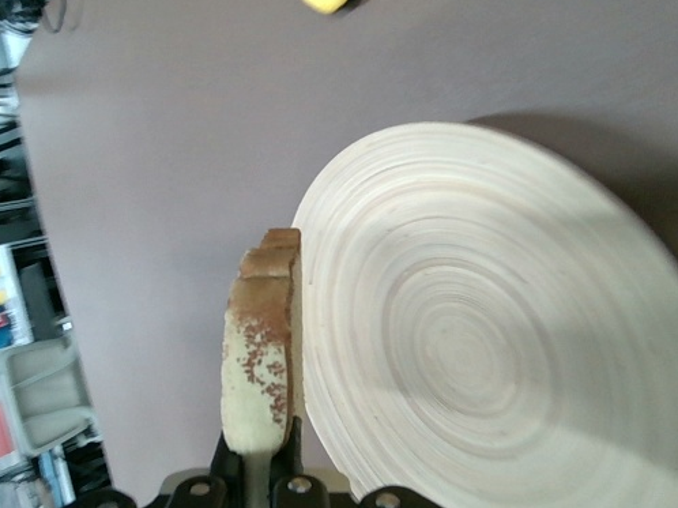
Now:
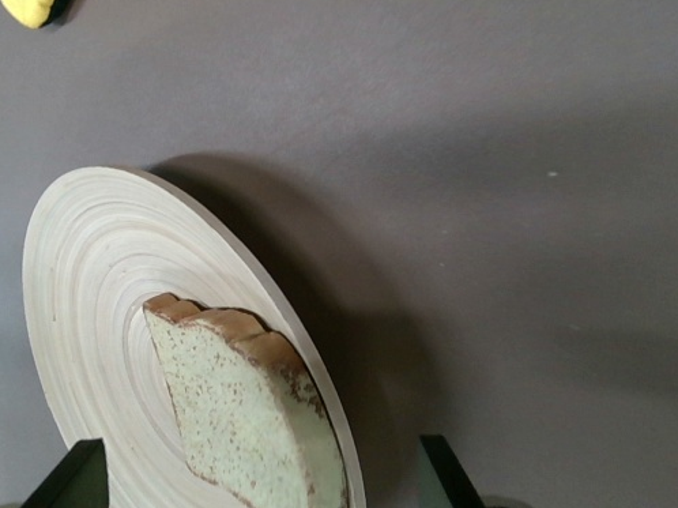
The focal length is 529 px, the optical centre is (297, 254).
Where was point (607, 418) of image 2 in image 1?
out of view
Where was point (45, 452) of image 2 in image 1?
hidden
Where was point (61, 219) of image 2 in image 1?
[353, 189]
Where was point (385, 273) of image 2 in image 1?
out of view
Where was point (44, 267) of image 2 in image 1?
[320, 241]
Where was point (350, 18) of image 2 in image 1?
out of view
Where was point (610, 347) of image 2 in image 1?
out of view
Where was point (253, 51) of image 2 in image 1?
out of view
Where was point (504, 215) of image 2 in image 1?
out of view
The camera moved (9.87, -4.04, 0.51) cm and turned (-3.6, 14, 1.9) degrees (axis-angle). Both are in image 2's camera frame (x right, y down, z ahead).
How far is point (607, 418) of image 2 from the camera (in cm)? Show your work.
In image 1: out of view, so can't triangulate
Depth by eye ≈ 19.4 cm
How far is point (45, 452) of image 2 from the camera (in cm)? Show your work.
In image 1: hidden, so can't triangulate
Depth by eye ≈ 58.7 cm
